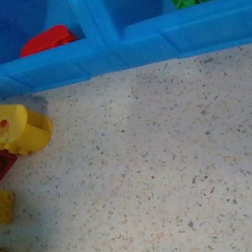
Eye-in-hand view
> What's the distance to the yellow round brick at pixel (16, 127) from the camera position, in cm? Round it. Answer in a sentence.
The distance between the lens and the yellow round brick at pixel (16, 127) is 31 centimeters.
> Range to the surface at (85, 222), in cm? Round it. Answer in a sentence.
The surface at (85, 222) sits 27 centimeters from the camera.
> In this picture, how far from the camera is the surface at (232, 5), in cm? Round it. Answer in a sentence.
The distance from the camera to the surface at (232, 5) is 19 centimeters.
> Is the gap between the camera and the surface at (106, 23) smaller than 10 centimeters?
Nope
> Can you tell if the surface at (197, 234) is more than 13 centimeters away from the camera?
Yep
